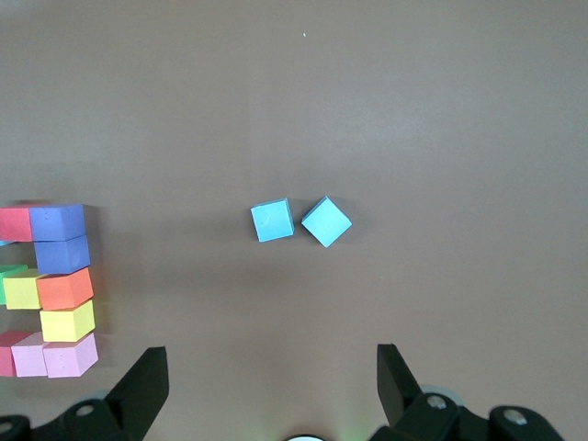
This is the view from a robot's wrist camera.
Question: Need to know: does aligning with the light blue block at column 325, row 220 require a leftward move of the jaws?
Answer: no

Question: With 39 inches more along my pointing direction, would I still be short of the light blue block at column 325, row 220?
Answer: no

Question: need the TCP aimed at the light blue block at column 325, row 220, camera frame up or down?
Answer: up

